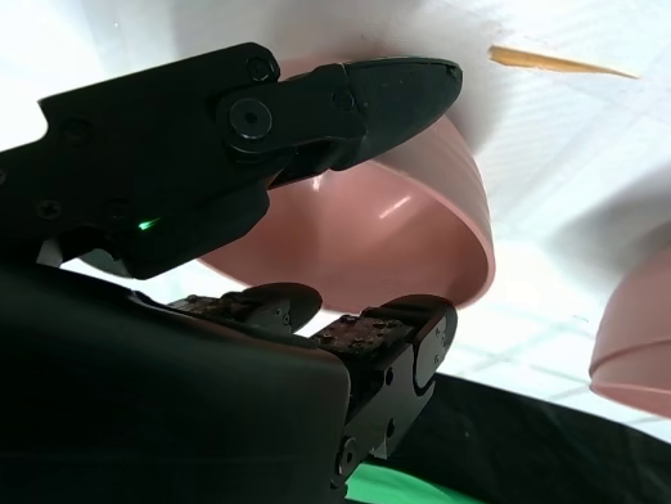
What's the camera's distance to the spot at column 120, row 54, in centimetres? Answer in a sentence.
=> The spot at column 120, row 54 has a depth from the camera of 21.4 cm.
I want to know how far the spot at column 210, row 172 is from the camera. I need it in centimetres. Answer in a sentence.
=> The spot at column 210, row 172 has a depth from the camera of 8.4 cm.
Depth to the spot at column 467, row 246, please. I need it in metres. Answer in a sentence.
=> The spot at column 467, row 246 sits 0.190 m from the camera.
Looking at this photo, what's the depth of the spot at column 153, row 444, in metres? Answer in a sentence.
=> From where the picture was taken, the spot at column 153, row 444 is about 0.063 m away.
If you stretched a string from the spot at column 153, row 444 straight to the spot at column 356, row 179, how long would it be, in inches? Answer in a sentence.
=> Going straight from the spot at column 153, row 444 to the spot at column 356, row 179 covers 6.7 in.
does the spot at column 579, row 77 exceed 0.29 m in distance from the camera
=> No.
